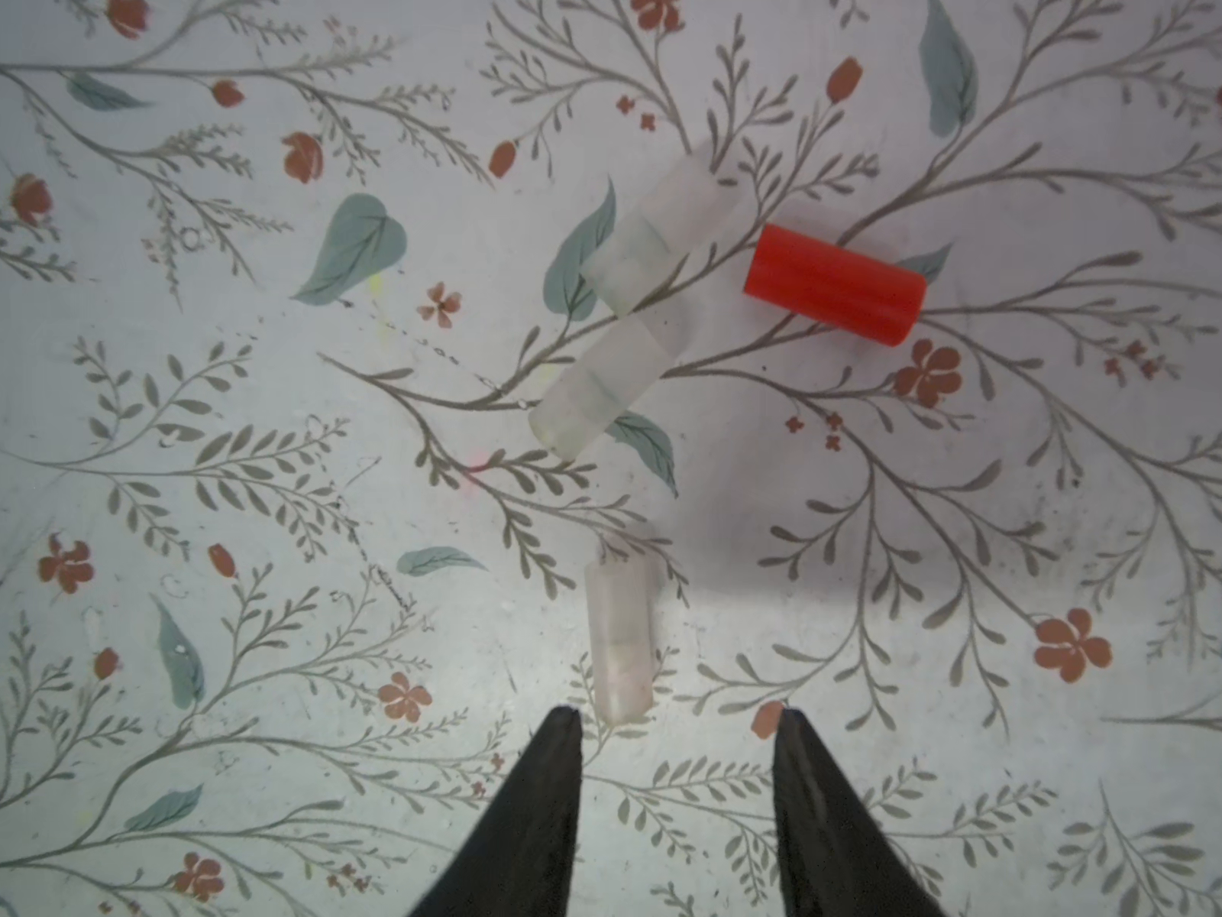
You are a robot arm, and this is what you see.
Seen in the photo, is the short translucent plastic cap at pixel 622,635 positioned left or right of the red cap at pixel 833,281?
(A) right
(B) left
(B)
The red cap at pixel 833,281 doesn't move. Which direction in the frame, up or down, does the short translucent plastic cap at pixel 622,635 have to travel to reach it?
(A) up
(B) down
(A)
Is the short translucent plastic cap at pixel 622,635 skinnier than 3 centimetres?
(A) Yes
(B) No
(A)
